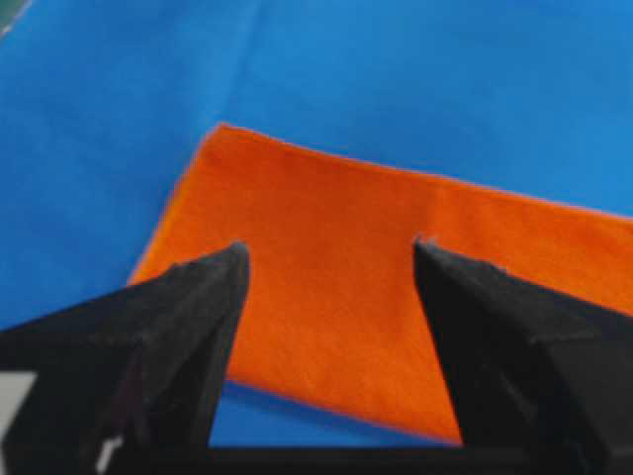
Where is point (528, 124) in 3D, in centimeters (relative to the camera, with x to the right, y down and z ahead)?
(14.5, -7.1, 40.7)

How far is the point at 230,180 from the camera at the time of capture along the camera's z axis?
381 mm

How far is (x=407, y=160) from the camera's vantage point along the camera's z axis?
39.0 centimetres

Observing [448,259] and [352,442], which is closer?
[448,259]

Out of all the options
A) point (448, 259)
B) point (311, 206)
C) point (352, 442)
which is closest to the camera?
point (448, 259)

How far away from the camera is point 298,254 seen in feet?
1.162

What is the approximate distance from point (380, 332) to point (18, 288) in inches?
7.80

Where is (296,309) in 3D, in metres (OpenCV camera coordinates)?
(-0.005, 0.040, 0.337)

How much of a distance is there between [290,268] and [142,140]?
133 millimetres

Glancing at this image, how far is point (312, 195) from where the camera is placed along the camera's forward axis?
376 mm

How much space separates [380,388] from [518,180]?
0.159m

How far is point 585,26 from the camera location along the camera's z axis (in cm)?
45.6

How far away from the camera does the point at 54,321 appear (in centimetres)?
9.0

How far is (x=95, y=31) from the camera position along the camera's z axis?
17.78 inches

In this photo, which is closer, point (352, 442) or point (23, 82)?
point (352, 442)

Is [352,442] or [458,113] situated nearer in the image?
[352,442]

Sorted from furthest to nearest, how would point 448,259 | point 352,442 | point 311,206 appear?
point 311,206
point 352,442
point 448,259

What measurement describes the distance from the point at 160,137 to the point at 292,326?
15.5cm

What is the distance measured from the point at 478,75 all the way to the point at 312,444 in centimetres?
27.1

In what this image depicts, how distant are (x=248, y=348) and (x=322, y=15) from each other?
261 millimetres

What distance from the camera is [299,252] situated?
0.355 m

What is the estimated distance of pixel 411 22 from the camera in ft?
1.502

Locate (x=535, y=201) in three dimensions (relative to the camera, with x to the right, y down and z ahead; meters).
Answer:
(0.136, -0.019, 0.372)
